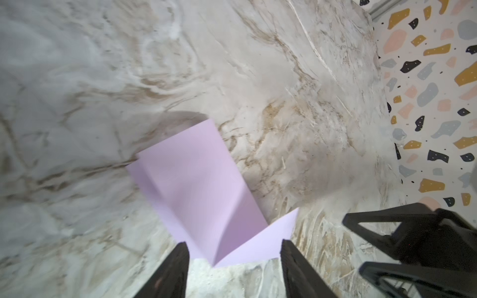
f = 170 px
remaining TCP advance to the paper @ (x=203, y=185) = 3.5 inches
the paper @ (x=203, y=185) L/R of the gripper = left
